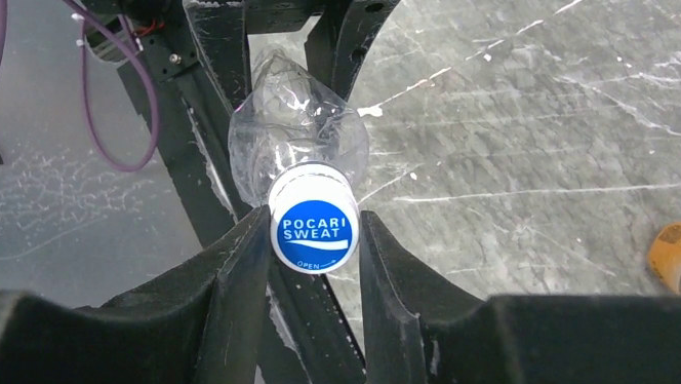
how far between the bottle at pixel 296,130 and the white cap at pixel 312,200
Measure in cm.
About 6.0 centimetres
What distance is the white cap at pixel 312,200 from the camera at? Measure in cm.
About 14.1 centimetres
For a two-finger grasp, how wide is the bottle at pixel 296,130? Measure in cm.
About 6.0 centimetres
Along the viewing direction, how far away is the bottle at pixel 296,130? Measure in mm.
About 195 millimetres
